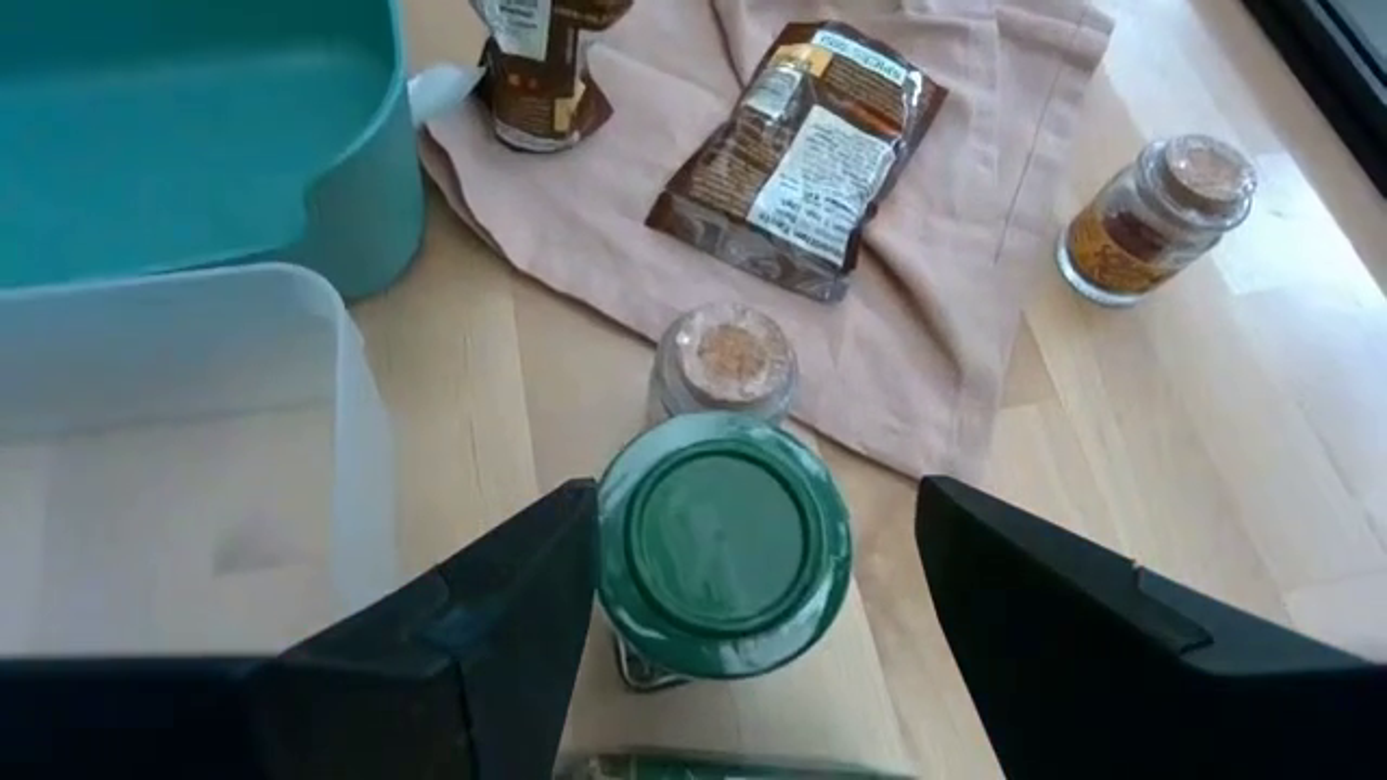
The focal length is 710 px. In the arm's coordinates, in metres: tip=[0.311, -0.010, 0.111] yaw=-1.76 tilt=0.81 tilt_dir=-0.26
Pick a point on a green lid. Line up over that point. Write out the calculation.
Green lid: pixel (724, 512)
Spot straight below the gripper: (752, 523)
Offset right in the image: about -0.004 m
Offset up in the image: about 0.001 m
Image right, in the arm's axes = (cos(yaw), sin(yaw)) = (cos(-1.76), sin(-1.76)) = (-0.188, -0.982)
Image up, in the arm's axes = (-sin(yaw), cos(yaw)) = (0.982, -0.188)
Move = offset right * image right + offset up * image up = -0.004 * (-0.188, -0.982) + 0.001 * (0.982, -0.188) = (0.002, 0.004) m
Goal = tip + move = (0.311, -0.010) + (0.002, 0.004) = (0.313, -0.006) m
Distance to move = sqrt(0.002^2 + 0.004^2) = 0.004 m
Lined up already (within 0.02 m)? 0.004 < 0.02, so yes
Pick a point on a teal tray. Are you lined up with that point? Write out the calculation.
Teal tray: pixel (209, 131)
Spot straight below the gripper: (752, 523)
Offset right in the image: about -0.185 m
Offset up in the image: about 0.168 m
Image right, in the arm's axes = (cos(yaw), sin(yaw)) = (cos(-1.76), sin(-1.76)) = (-0.188, -0.982)
Image up, in the arm's axes = (-sin(yaw), cos(yaw)) = (0.982, -0.188)
Move = offset right * image right + offset up * image up = -0.185 * (-0.188, -0.982) + 0.168 * (0.982, -0.188) = (0.200, 0.150) m
Goal = tip + move = (0.311, -0.010) + (0.200, 0.150) = (0.511, 0.140) m
Distance to move = sqrt(0.200^2 + 0.150^2) = 0.250 m
Lined up (within 0.02 m)? 0.250 >= 0.02, so no
